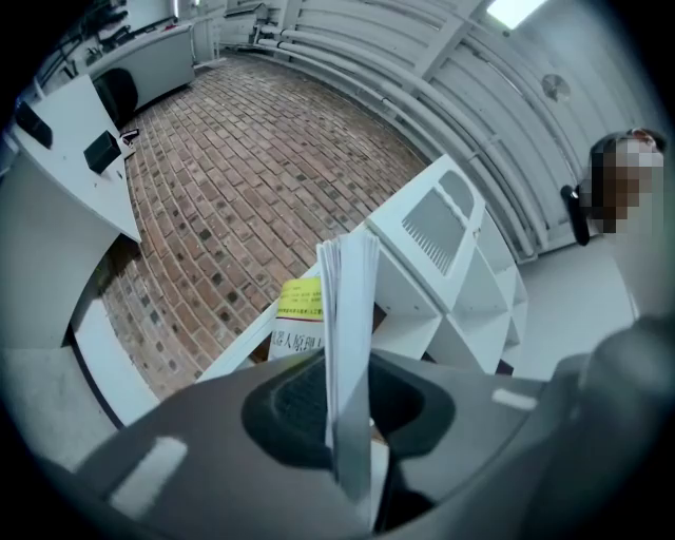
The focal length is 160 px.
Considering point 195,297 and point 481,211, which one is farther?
point 481,211

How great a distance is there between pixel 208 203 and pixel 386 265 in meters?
0.72

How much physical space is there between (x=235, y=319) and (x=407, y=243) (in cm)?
57.2

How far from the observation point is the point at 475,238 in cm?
44.7

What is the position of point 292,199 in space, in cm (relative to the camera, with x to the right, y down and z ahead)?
(-20.7, -29.8, 62.8)

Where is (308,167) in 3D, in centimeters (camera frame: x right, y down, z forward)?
(-16.1, -50.4, 69.2)

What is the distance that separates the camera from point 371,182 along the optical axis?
0.79 m

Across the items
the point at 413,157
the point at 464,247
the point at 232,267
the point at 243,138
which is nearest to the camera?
the point at 464,247

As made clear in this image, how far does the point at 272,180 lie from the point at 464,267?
2.618 feet

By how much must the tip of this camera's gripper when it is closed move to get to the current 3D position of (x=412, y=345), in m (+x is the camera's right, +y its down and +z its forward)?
(0.160, 0.125, 0.226)

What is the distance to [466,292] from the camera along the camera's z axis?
631 millimetres

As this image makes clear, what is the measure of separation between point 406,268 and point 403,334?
188 millimetres

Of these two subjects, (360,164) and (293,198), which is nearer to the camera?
(293,198)

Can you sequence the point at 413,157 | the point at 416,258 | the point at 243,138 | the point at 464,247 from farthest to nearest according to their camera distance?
the point at 413,157 > the point at 243,138 > the point at 464,247 > the point at 416,258

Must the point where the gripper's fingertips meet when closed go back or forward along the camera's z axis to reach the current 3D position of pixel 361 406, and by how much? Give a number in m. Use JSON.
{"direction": "back", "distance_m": 0.028}

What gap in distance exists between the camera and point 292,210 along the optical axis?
2.025ft

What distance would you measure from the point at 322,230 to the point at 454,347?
639 mm

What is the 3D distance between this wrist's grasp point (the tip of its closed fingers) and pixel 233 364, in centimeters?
22.0

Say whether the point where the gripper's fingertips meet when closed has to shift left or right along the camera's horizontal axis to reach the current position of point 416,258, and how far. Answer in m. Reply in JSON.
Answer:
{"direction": "right", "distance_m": 0.157}

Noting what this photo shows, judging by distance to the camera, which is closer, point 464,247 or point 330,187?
point 464,247

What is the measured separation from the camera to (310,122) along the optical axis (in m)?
0.78

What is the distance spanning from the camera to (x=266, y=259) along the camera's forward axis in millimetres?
545

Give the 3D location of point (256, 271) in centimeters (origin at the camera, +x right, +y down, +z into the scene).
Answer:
(-30.1, 0.7, 52.6)

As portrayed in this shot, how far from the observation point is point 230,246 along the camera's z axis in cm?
51.4

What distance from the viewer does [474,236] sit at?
447 millimetres

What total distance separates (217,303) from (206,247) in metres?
0.21

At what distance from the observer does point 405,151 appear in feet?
3.25
